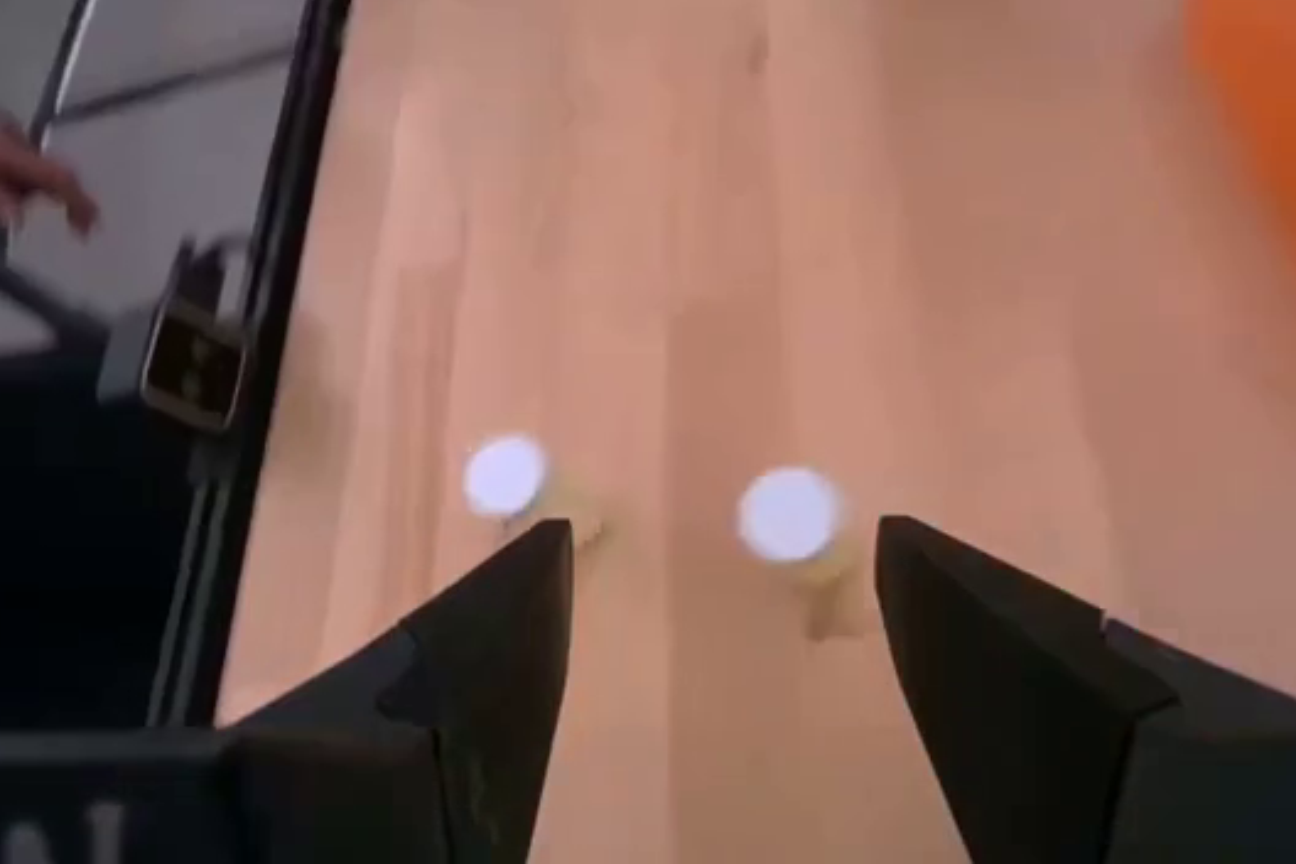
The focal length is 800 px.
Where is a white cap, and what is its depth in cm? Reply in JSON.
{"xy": [791, 506], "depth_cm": 21.7}
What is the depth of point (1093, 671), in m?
0.064
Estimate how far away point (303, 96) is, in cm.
46.1
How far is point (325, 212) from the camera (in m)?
0.416
